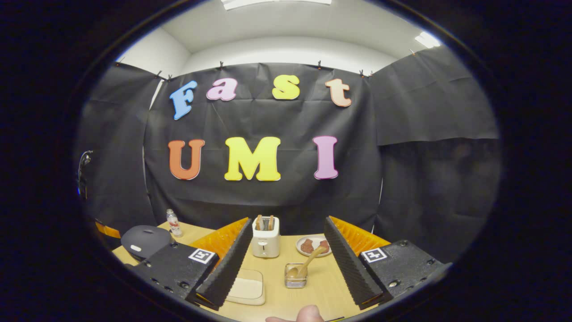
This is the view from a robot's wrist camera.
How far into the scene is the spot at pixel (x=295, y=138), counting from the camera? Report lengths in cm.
Maybe 93.7 cm.

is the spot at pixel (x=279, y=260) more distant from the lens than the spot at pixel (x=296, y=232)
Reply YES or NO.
NO

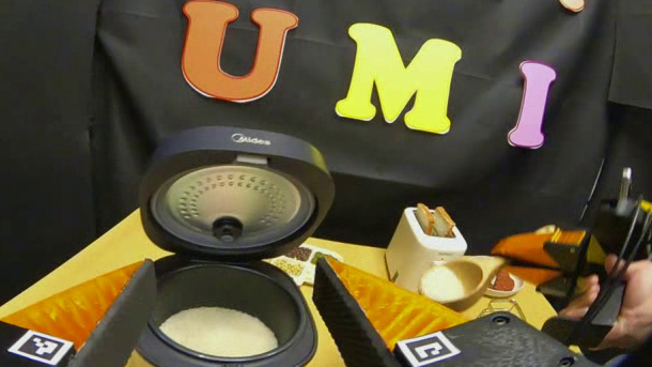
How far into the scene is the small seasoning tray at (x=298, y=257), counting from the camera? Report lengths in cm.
Maybe 76.0 cm.

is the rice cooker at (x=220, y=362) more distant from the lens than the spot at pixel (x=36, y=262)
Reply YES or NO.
NO

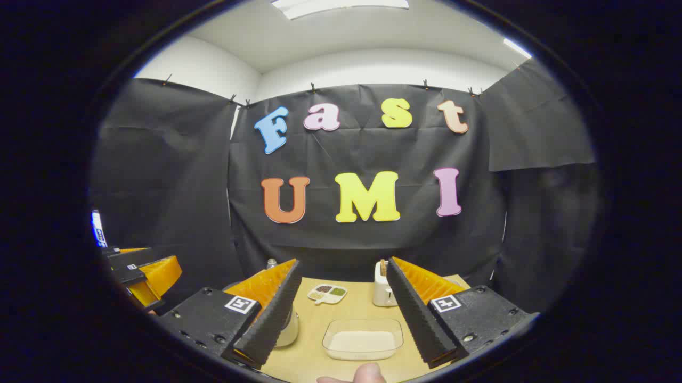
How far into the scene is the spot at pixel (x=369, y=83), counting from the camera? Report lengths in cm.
Maybe 97.2 cm.

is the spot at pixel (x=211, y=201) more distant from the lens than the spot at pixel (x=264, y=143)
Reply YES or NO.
NO

